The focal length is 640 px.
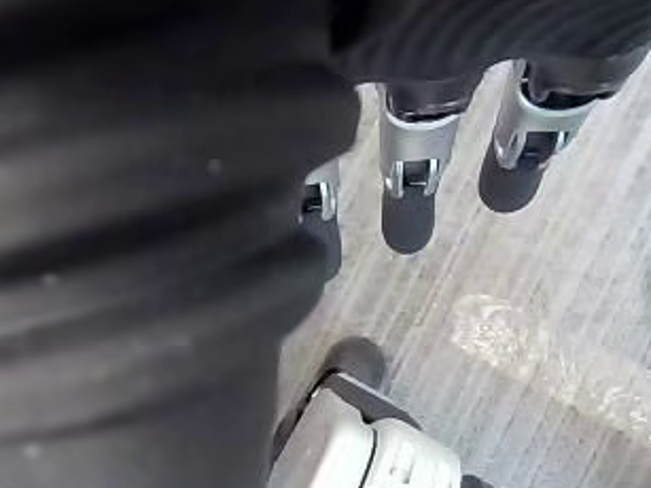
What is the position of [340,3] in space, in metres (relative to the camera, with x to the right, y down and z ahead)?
(0.001, -0.023, 0.067)

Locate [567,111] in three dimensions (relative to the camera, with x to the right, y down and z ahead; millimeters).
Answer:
(54, -29, 159)

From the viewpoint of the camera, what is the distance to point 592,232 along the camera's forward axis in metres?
0.64

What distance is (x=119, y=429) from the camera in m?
0.05

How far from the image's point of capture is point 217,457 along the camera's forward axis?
57 mm

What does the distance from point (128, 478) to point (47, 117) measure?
3.2 centimetres

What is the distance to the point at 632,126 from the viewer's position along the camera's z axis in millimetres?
653

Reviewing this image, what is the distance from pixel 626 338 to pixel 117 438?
64.7cm

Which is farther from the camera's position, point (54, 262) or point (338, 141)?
point (338, 141)

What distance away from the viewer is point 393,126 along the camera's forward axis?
16.8 cm

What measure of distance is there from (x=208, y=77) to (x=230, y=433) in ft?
0.10

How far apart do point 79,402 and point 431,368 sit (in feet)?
1.89

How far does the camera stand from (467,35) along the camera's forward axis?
0.10 m

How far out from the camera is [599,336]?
24.54 inches

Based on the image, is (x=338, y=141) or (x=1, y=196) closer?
(x=1, y=196)

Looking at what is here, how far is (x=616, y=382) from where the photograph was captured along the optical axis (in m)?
0.62

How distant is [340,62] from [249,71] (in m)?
0.01

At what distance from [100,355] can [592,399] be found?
0.64 m

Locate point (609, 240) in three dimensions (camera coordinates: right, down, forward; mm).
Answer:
(258, 1, 636)

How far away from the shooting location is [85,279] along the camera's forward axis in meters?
0.05
